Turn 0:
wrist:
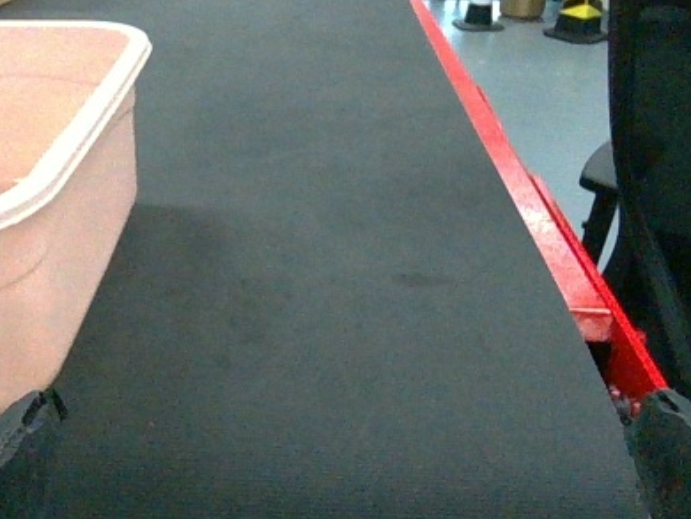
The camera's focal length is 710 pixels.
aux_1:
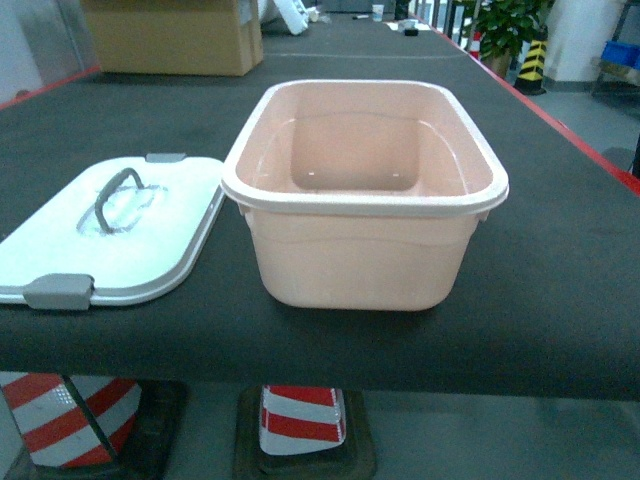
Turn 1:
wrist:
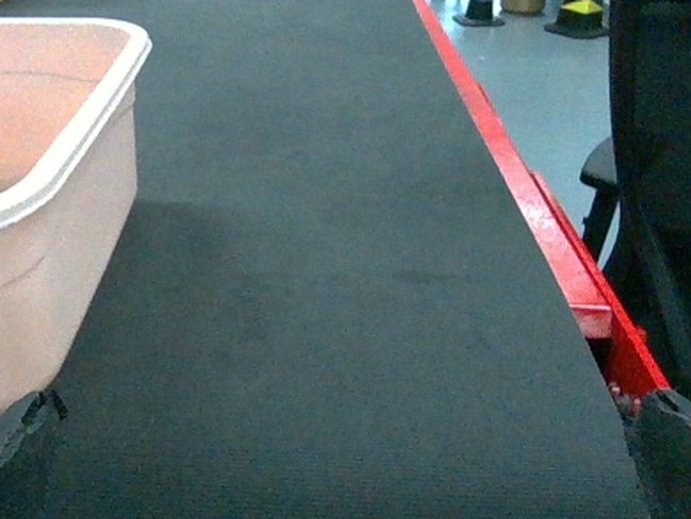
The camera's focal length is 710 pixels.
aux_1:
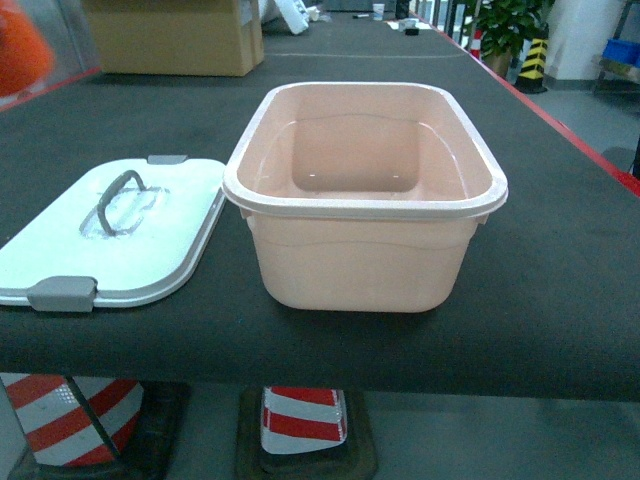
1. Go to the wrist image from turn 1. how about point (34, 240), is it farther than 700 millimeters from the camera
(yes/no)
No
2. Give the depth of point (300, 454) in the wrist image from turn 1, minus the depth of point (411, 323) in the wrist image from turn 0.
-95 millimeters
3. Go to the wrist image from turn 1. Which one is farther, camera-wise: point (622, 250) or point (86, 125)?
Point (622, 250)
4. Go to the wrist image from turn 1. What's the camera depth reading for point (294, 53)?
1007 millimeters
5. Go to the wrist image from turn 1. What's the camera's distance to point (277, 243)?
556 millimeters
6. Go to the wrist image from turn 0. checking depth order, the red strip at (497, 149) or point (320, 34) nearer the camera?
The red strip at (497, 149)
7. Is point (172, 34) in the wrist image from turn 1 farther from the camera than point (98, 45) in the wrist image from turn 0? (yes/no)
Yes
